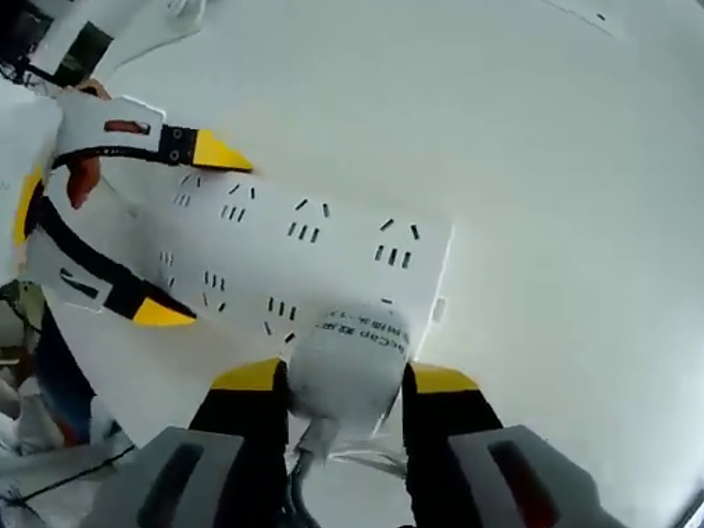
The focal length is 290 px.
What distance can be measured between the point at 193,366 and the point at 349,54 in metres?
0.312

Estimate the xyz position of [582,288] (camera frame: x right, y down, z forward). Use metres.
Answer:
(0.167, 0.022, 0.164)

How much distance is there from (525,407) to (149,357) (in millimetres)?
336

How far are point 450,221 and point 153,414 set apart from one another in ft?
1.117

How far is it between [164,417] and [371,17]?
0.458m

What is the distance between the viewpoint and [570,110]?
0.172 meters

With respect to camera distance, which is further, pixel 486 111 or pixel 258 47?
pixel 258 47

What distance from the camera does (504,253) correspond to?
0.180m

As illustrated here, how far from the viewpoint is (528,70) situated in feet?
0.595

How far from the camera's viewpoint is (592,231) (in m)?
0.164

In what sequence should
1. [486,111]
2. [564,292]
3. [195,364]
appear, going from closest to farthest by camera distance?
[564,292] → [486,111] → [195,364]

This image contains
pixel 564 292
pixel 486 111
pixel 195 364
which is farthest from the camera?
pixel 195 364

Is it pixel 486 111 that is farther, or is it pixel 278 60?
pixel 278 60

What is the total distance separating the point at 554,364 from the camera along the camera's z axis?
0.164m

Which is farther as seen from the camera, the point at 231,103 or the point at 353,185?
the point at 231,103

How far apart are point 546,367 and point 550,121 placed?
190mm

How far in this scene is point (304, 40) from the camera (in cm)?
22.8

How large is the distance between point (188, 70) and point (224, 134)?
0.147m

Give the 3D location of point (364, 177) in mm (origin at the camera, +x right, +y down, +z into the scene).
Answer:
(9, -62, 203)

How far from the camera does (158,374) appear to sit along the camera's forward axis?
23.1cm

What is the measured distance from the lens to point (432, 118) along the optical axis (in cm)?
19.5

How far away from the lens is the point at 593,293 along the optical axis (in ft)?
0.529

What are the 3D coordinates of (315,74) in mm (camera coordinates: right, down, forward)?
(-32, -168, 220)
